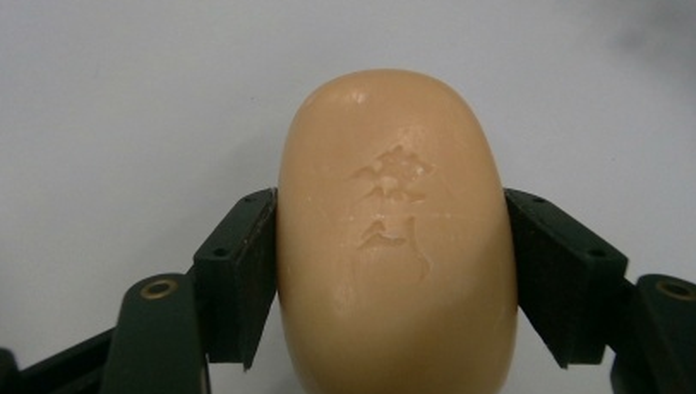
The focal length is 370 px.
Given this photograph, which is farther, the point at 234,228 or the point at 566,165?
the point at 566,165

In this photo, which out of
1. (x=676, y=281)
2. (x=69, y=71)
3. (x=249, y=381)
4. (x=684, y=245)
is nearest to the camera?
(x=676, y=281)

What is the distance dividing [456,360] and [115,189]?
0.502ft

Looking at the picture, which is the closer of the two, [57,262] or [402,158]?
[402,158]

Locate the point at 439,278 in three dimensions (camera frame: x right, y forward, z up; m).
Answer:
(0.018, 0.073, -0.016)

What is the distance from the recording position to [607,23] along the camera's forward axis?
8.10 inches

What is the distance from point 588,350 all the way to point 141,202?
16.1cm

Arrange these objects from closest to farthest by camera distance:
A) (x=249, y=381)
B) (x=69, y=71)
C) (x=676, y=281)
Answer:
1. (x=676, y=281)
2. (x=249, y=381)
3. (x=69, y=71)

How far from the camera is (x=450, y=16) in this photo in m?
0.205

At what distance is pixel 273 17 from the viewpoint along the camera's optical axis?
0.202 meters

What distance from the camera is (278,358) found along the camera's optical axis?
13.3 centimetres

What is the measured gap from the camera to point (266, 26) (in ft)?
0.652

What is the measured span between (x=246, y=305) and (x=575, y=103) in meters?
0.185

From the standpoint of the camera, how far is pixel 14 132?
0.556ft

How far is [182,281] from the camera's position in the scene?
0.220 feet

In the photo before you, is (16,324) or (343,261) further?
(16,324)

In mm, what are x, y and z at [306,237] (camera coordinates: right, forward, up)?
(-9, 78, -8)

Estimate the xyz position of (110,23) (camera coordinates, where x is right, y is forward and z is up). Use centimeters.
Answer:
(-12.8, 19.8, 9.4)

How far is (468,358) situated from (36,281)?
0.523 feet

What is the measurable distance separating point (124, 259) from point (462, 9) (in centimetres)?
21.0

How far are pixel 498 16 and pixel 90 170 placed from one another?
0.725 ft

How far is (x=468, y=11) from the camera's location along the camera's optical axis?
0.207 metres

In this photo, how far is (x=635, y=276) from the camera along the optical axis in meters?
0.148
